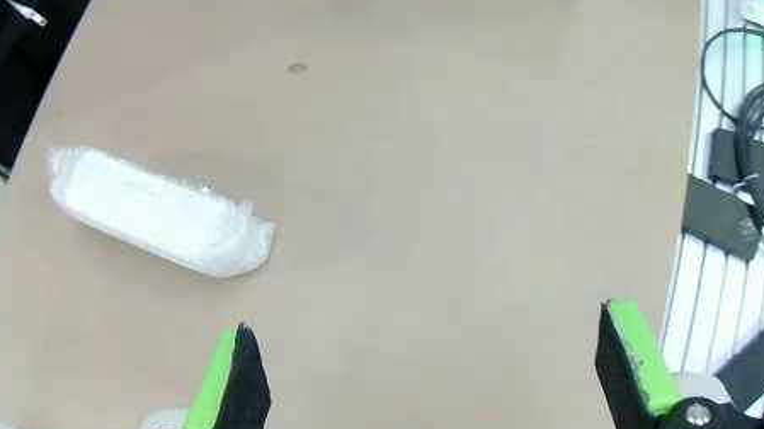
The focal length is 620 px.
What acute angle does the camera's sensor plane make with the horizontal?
About 13°
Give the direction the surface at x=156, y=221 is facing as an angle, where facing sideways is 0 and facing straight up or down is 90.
About 88°
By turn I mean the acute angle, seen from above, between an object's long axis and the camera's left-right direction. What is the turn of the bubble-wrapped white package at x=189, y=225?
About 17°
